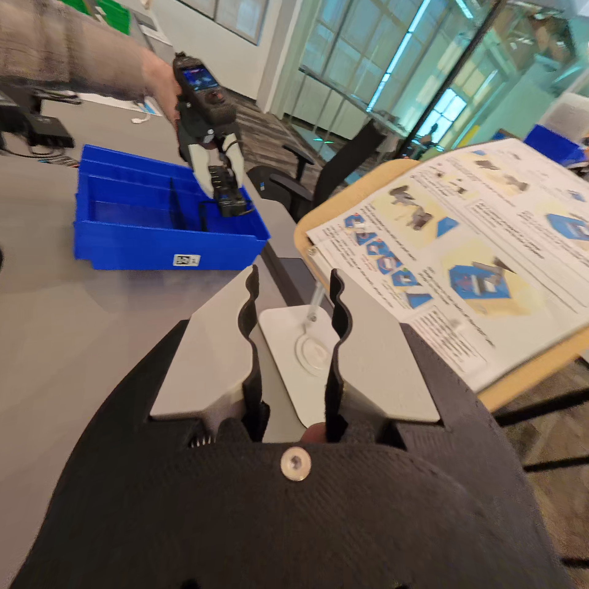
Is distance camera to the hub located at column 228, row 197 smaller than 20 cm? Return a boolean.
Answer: False
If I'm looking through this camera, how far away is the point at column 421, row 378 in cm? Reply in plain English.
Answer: About 7.2 cm from the camera.
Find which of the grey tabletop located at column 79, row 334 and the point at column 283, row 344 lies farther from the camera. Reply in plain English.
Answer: The more distant is the point at column 283, row 344.
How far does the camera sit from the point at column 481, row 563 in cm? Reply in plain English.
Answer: Roughly 3.8 cm from the viewpoint.
